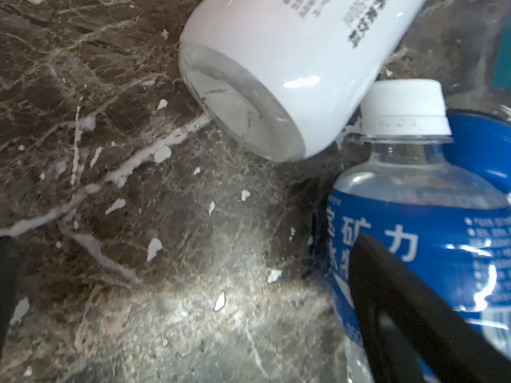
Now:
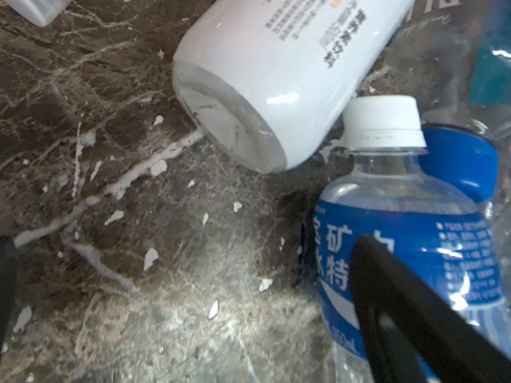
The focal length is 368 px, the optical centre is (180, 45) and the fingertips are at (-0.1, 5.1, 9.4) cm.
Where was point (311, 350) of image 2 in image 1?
[322, 343]
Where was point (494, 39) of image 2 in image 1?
out of view
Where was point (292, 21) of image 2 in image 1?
out of view
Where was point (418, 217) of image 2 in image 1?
[443, 211]
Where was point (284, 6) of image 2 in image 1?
out of view
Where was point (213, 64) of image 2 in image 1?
[225, 44]
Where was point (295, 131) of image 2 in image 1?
[315, 117]
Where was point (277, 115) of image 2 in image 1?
[295, 99]
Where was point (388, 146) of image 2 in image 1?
[409, 133]
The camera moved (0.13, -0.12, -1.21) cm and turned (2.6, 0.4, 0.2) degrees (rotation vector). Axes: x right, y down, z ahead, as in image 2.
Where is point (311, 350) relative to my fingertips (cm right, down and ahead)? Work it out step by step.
Same point in image 1: (322, 343)
Lens distortion: small
With the camera's turn undone = (322, 343) rotated by (-2.6, -0.4, -0.2) degrees = (326, 370)
Disparity in y = 370 − 350 = 20 px
Pixels from centre = 370 − 45 = 325 px
Depth = (focal length × move down − pixels from centre × move ahead) / disparity = (368 × (-0.12) − 325 × (-1.21)) / 20 = (-44.16 − (-393.25)) / 20 = 349.09 / 20 = 17.5 cm
Right of the camera ≈ 6.3 cm
Down from the camera ≈ 13.6 cm
From the fingertips = (right, down, depth) − fingertips = (6.3, 13.6, 17.5) − (-0.1, 5.1, 9.4) = (6.4, 8.5, 8.1) cm
Between the fingers? no
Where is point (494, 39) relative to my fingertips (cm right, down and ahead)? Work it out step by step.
Same point in image 1: out of view, so can't triangulate
Estimated depth ≈ 16.0 cm
Right of the camera ≈ 13.8 cm
Down from the camera ≈ -0.2 cm
From the fingertips = (right, down, depth) − fingertips = (13.8, -0.2, 16.0) − (-0.1, 5.1, 9.4) = (13.9, -5.3, 6.6) cm
Between the fingers? no
